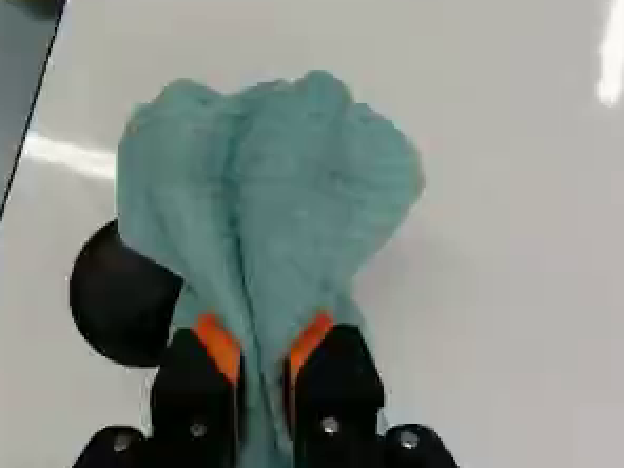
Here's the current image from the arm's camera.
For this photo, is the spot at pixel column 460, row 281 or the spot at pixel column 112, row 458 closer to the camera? spot at pixel column 112, row 458
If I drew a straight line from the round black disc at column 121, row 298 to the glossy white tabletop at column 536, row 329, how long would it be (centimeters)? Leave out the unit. 23.5
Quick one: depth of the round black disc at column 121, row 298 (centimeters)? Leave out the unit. 27.4
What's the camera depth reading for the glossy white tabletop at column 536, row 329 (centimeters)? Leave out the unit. 30.0
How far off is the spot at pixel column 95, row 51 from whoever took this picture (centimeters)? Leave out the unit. 30.3
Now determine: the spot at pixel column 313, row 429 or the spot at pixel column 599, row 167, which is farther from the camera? spot at pixel column 599, row 167
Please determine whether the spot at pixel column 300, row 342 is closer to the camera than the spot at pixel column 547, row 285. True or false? true
